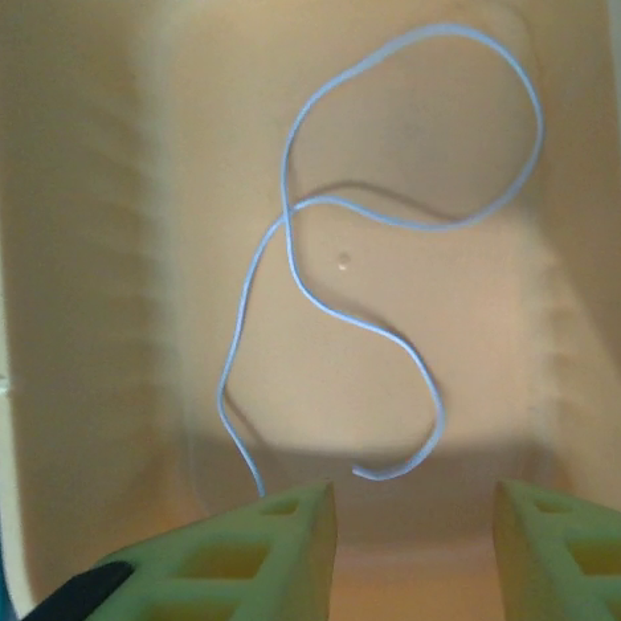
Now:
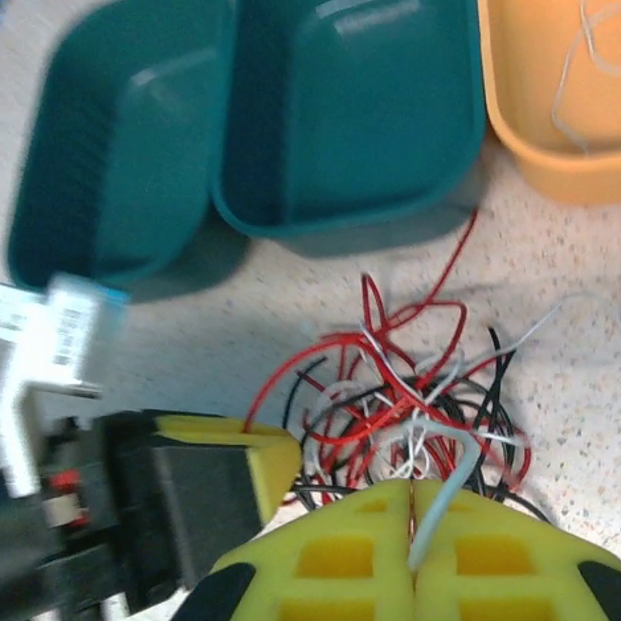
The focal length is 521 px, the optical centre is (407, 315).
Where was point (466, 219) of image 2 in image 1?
hidden
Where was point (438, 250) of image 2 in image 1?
hidden
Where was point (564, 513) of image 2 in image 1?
out of view
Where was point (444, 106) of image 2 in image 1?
hidden
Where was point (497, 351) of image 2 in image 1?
out of view
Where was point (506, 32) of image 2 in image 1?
[132, 218]
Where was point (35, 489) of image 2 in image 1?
out of view
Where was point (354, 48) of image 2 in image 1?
out of view
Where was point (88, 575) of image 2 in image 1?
out of view
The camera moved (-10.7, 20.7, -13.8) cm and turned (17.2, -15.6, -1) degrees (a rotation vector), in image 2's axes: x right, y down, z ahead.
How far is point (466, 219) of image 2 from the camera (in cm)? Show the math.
In image 1: hidden, so can't triangulate
Depth by eye ≈ 31.1 cm
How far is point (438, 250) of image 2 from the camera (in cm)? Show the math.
In image 1: hidden, so can't triangulate
Depth by eye ≈ 32.2 cm
